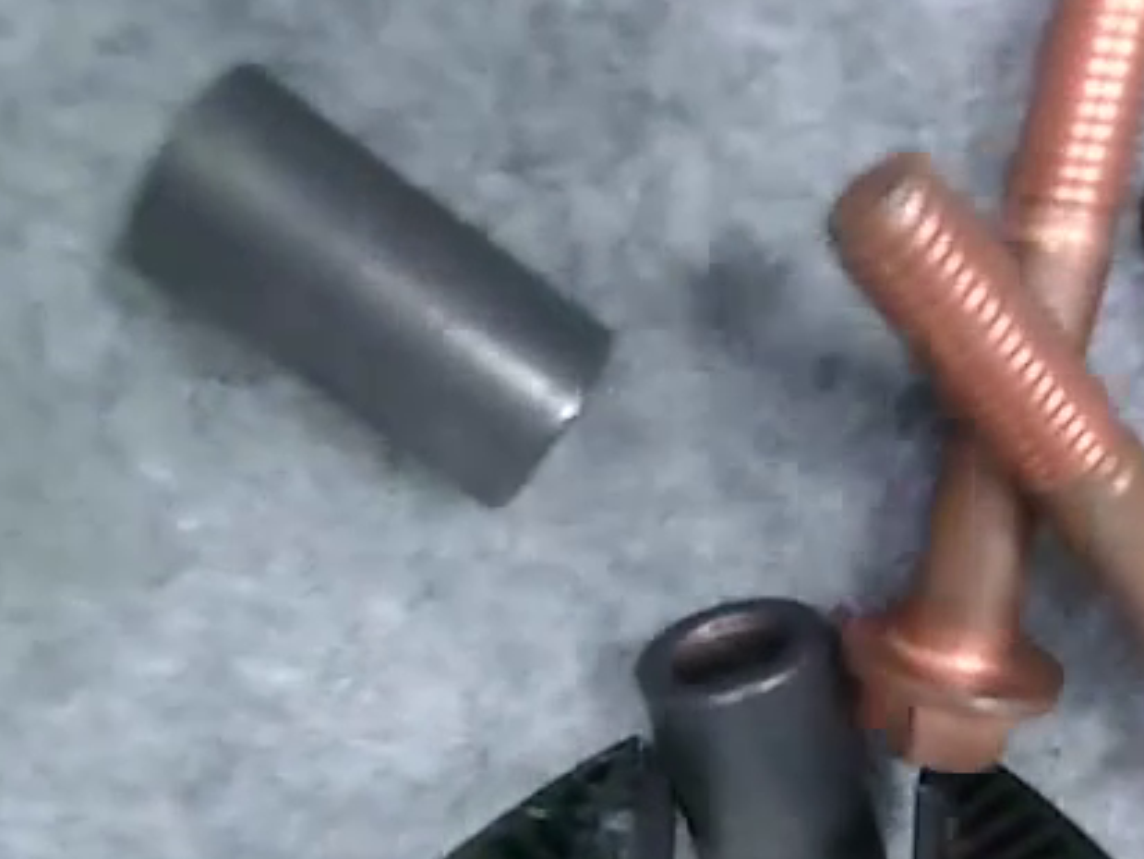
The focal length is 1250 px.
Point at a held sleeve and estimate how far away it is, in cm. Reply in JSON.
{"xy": [771, 793], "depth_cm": 12.3}
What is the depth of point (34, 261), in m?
0.103
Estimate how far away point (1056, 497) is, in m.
0.111
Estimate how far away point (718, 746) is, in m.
0.121
